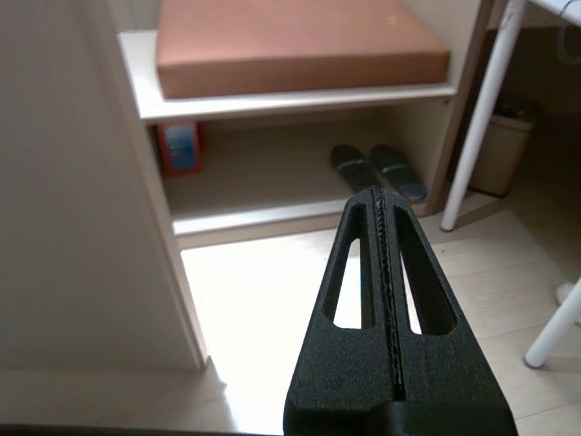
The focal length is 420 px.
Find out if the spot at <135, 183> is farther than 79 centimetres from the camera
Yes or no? no
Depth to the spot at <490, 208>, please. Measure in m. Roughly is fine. 1.29
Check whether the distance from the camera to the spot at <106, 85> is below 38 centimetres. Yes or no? no
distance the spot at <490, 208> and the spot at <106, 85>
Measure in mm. 1174
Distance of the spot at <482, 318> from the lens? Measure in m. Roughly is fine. 1.01
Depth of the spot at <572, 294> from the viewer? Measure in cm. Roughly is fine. 74
